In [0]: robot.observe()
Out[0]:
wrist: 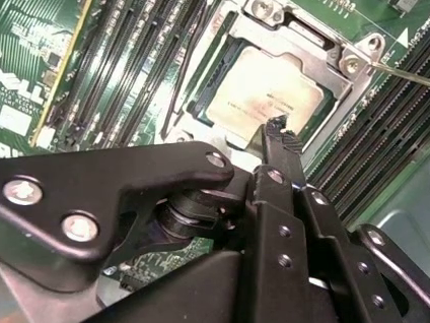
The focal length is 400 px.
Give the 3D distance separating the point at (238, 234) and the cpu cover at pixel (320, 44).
96 mm
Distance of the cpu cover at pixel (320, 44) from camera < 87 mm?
no
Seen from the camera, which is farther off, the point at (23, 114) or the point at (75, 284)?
the point at (23, 114)
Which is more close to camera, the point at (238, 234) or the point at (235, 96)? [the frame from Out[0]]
the point at (238, 234)
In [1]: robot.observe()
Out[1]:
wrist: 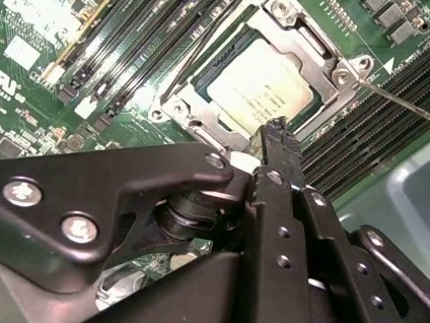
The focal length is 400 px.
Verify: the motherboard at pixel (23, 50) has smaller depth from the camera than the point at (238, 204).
no
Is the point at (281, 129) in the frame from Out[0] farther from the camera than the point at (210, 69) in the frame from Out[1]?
no
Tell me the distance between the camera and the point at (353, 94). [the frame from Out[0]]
182 mm
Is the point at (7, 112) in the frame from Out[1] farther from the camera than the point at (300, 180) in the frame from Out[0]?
yes
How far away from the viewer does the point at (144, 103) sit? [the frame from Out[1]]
211 mm
